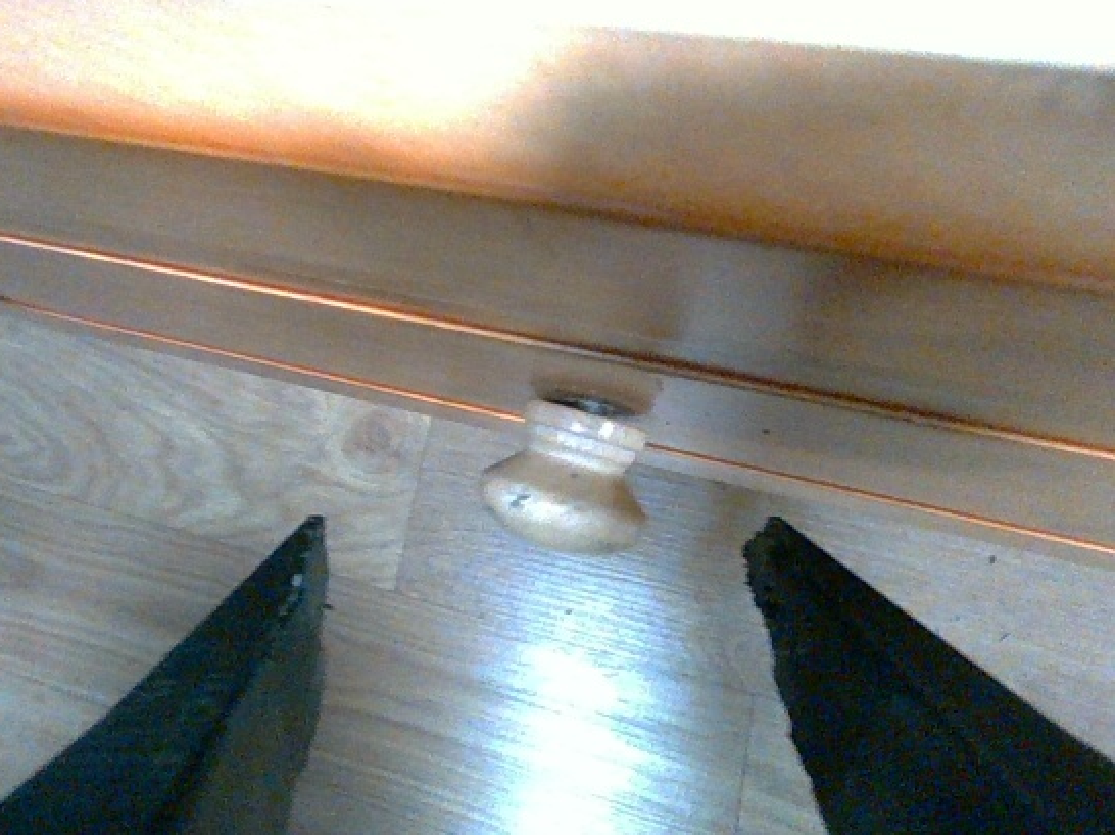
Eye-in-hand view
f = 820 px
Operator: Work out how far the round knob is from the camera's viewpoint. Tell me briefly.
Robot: About 115 mm.
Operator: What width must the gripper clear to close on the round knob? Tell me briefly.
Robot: 21 mm
